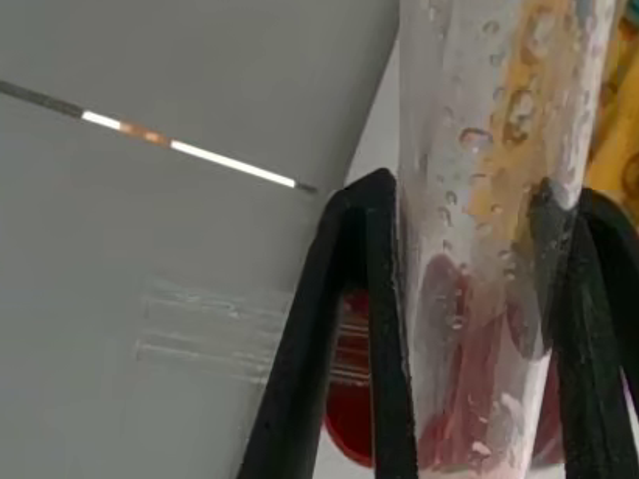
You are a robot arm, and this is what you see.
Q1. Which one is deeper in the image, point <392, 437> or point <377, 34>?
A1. point <377, 34>

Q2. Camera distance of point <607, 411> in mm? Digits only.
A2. 91

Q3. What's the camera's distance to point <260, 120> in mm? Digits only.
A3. 538

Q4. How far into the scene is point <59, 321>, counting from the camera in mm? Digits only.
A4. 507

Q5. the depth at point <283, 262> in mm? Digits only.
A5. 570

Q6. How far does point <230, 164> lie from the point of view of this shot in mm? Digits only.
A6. 535

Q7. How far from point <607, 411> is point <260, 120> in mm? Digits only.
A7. 457

